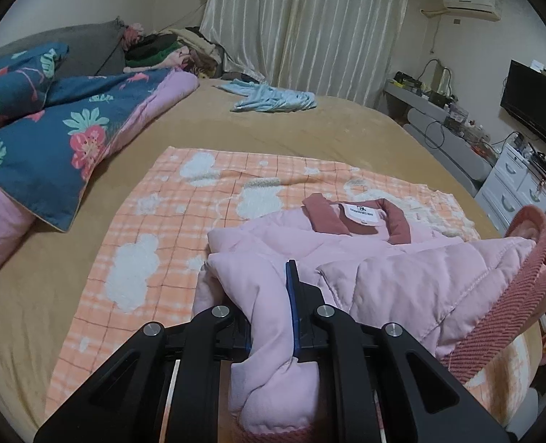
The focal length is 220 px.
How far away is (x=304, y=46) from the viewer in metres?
1.861

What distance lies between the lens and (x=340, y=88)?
2212mm

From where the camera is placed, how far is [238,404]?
0.208 feet

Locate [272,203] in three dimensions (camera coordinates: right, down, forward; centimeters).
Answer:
(-0.1, -3.6, 45.5)

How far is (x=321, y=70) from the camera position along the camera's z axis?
2065 mm

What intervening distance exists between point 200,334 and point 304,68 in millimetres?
2683

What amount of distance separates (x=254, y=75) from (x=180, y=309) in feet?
7.812

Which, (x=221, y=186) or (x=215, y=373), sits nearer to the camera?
(x=215, y=373)

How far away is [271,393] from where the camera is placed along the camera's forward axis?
0.063 metres

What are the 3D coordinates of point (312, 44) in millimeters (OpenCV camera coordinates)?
(442, -1936, 1838)

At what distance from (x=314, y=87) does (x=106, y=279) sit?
2.666 meters

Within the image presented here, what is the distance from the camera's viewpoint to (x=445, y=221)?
1.651 ft

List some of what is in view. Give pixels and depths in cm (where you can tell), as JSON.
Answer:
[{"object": "pale pink quilted jacket", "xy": [398, 274]}, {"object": "tan bed", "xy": [308, 130], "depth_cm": 78.5}, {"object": "light blue garment", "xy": [272, 100], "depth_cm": 90.0}, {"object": "blue floral quilt", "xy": [55, 137]}, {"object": "orange checked blanket", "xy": [156, 246], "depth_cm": 33.6}]

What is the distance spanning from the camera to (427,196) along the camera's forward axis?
559 mm

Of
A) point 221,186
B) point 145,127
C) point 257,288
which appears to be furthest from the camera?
point 145,127

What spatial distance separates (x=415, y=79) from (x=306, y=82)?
4.961 feet

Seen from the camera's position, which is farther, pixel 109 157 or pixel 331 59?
pixel 331 59

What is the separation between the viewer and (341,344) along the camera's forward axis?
6.2 cm
